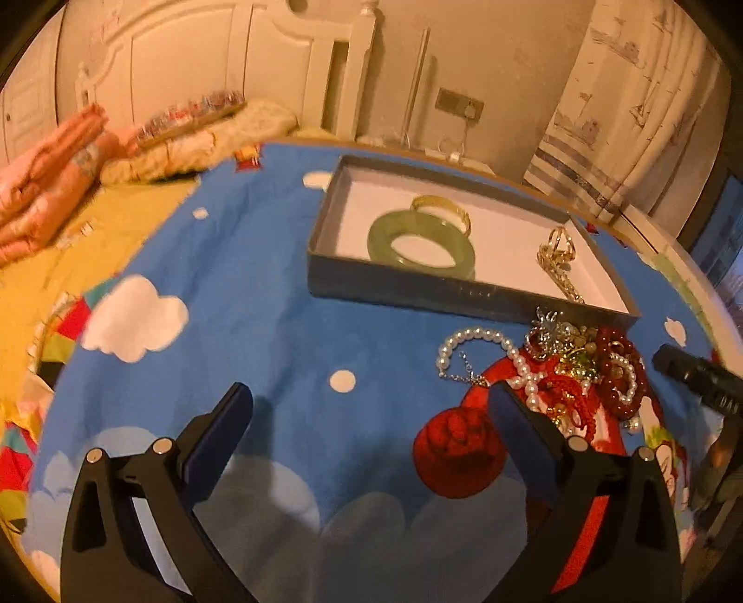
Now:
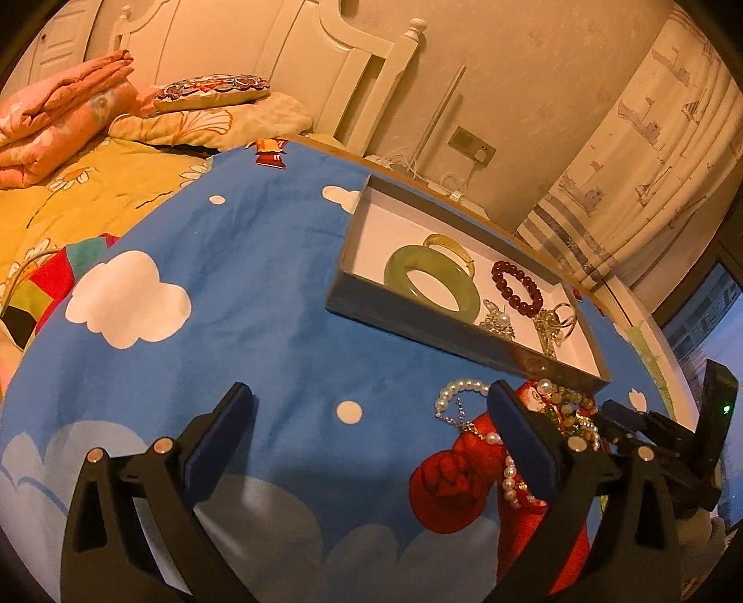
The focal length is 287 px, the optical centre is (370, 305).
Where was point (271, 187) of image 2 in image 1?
[251, 189]
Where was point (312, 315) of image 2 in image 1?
[298, 299]
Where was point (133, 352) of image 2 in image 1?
[142, 363]
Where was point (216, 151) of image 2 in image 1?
[206, 171]
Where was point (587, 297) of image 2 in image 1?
[604, 230]
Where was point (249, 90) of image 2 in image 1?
[224, 107]
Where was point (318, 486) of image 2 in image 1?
[315, 458]
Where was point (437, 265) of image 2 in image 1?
[424, 226]
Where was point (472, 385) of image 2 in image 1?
[475, 333]
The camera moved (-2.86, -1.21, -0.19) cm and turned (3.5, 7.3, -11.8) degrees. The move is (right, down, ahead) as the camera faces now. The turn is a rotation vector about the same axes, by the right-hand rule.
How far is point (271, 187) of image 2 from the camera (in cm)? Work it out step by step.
Same point in image 1: (251, 189)
Lens distortion: too large to triangulate
Depth ≈ 23.3 cm
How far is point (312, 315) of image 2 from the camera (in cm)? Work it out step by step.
Same point in image 1: (298, 299)
Lens distortion: small
With the camera's turn undone = (298, 299) rotated by (-3.5, -7.3, 11.8) degrees = (259, 298)
Disparity in x = 259 - 312 = -53 px
Pixels from centre = 259 - 370 = -111 px
Depth = (focal length × move right - pixels from centre × move ahead) / disparity = (287 × (-2.86) - (-111) × (-0.19)) / (-53) = (-820.82 - 21.09) / (-53) = -841.91 / (-53) = 15.9 cm
